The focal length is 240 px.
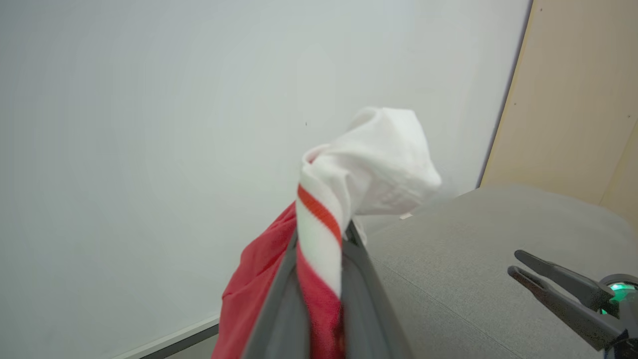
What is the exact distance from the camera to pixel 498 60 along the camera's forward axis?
4.147 ft

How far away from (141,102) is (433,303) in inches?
26.61

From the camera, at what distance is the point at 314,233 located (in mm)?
70

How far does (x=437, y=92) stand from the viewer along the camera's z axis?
1004 millimetres

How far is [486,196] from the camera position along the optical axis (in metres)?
0.907

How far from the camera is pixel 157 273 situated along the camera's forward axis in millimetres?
546

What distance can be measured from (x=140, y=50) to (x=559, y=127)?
1765mm

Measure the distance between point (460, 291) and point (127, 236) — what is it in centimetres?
68.5

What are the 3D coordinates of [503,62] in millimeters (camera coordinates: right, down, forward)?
(1025, -723, 1304)

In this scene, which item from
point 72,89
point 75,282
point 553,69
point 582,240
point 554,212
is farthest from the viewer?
point 553,69

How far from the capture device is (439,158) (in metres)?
1.176

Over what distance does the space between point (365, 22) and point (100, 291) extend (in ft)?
3.051

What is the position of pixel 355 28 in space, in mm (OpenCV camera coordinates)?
(98, -455, 663)

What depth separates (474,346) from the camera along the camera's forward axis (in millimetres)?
406

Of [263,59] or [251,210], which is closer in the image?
[263,59]

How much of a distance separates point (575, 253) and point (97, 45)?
43.30 inches

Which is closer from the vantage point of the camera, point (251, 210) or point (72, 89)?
point (72, 89)

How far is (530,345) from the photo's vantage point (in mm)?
375

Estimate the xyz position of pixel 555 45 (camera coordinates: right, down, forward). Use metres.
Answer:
(1.193, -0.743, 1.148)

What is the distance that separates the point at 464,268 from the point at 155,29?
0.771m

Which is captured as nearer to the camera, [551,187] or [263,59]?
[263,59]

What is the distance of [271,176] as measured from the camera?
25.69 inches

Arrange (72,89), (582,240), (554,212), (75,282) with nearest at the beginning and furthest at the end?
(72,89) → (75,282) → (582,240) → (554,212)
